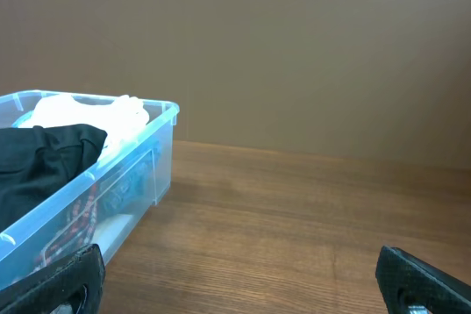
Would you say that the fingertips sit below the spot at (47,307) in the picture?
no
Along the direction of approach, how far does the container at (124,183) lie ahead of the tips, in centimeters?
21.2
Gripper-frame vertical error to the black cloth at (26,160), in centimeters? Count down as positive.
4.0
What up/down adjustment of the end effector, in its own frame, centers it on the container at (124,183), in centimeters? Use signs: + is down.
9.5
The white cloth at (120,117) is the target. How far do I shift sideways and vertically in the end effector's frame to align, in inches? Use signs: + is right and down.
-7.1, 1.9
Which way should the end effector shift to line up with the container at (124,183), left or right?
left
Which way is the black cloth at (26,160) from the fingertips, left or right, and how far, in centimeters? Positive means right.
-20.1
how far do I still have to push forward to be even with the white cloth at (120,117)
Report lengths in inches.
12.3
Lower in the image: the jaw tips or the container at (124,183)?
the jaw tips
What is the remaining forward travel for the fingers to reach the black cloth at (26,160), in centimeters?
15.6
